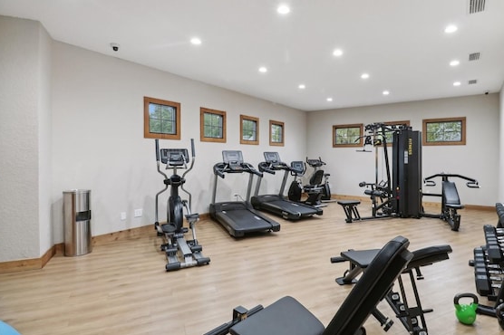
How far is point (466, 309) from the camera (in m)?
2.24
